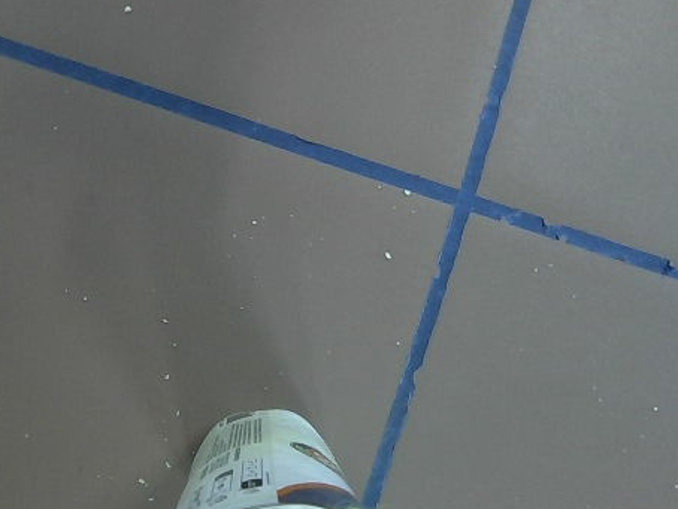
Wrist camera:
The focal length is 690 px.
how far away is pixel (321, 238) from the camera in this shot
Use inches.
15.5 in
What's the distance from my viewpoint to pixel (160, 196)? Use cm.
38.5 cm
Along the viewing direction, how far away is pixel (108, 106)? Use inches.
15.2 in
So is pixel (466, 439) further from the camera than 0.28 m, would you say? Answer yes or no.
yes
